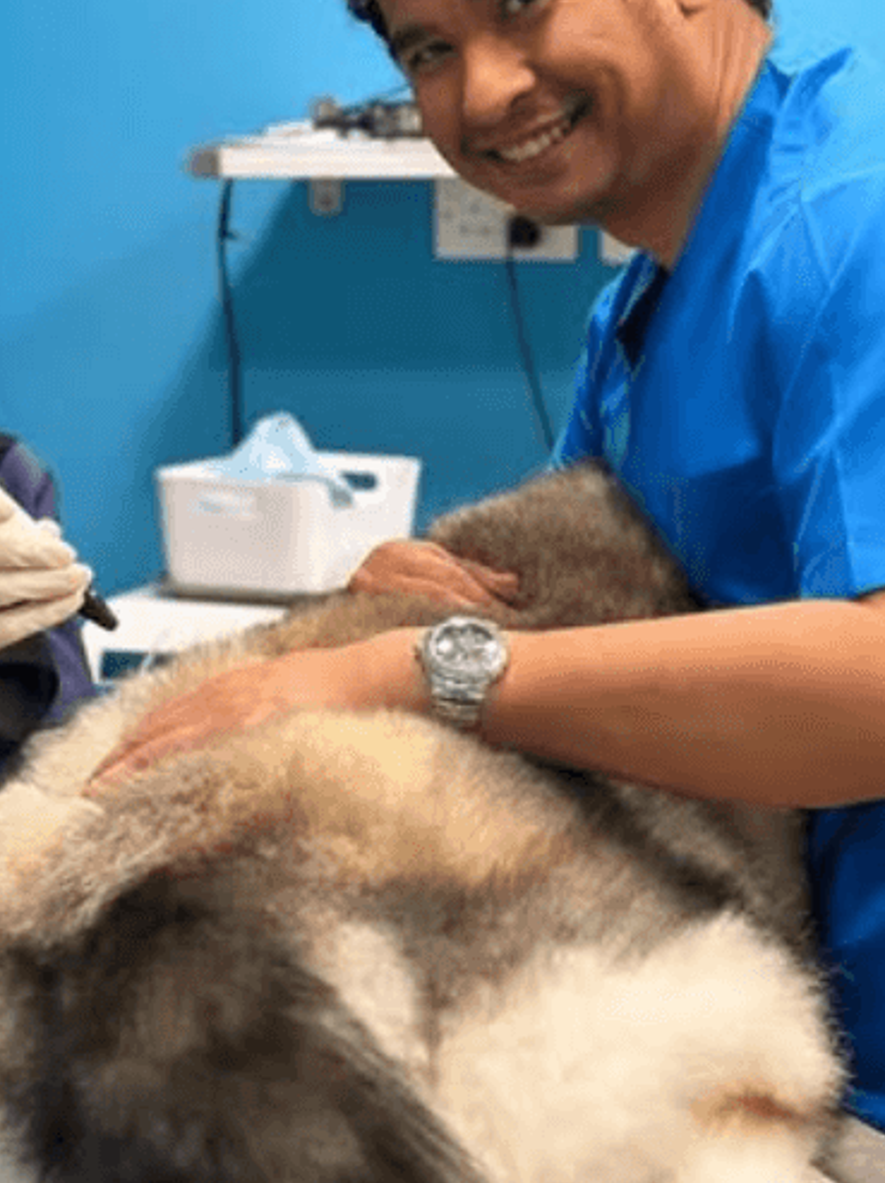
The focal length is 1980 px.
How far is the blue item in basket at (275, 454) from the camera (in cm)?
271.5
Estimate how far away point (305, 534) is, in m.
2.645
